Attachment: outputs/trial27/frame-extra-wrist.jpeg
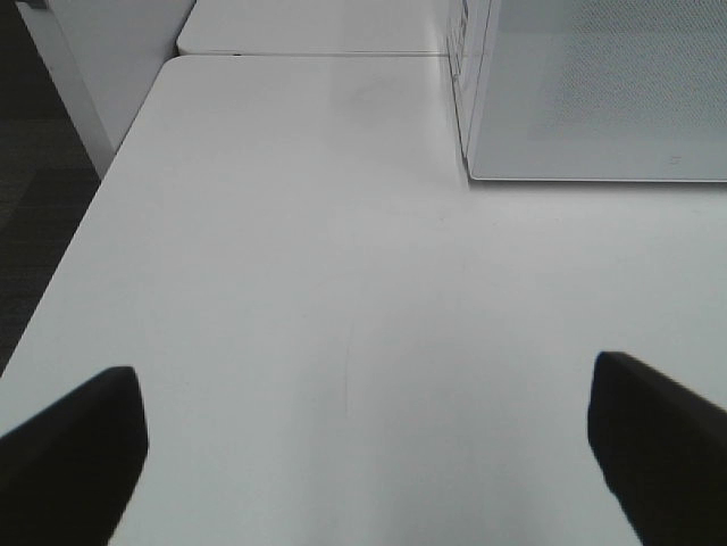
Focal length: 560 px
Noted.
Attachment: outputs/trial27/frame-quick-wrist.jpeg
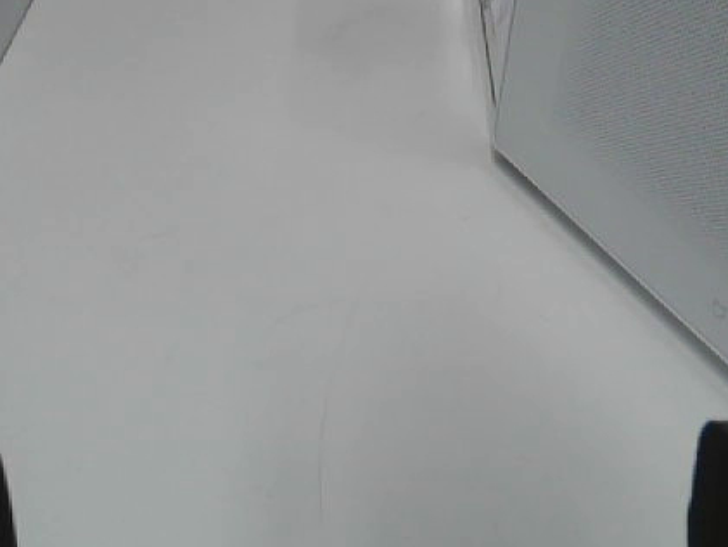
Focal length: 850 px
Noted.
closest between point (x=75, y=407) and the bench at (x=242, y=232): Point (x=75, y=407)
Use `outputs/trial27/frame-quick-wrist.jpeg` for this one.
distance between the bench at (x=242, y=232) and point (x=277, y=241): 2.2cm
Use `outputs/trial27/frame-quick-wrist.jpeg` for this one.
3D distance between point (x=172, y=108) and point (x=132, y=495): 29.2cm
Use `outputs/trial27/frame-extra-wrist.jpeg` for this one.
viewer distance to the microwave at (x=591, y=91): 45.4cm
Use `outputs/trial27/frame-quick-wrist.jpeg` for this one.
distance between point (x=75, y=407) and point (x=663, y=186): 31.0cm
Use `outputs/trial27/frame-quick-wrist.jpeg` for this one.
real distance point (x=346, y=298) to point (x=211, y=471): 12.3cm
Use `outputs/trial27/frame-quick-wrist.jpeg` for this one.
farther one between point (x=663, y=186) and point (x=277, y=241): Point (x=277, y=241)
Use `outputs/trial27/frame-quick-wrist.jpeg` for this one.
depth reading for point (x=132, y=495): 39.4cm
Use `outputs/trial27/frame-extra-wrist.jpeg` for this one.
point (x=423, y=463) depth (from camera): 35.8cm
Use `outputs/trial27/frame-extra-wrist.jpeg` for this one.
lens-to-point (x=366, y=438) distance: 37.0cm
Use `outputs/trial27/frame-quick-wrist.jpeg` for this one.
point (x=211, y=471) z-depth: 40.2cm
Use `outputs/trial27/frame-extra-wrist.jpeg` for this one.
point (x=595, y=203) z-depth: 51.4cm
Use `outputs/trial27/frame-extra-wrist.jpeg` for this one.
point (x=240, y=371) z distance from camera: 40.6cm
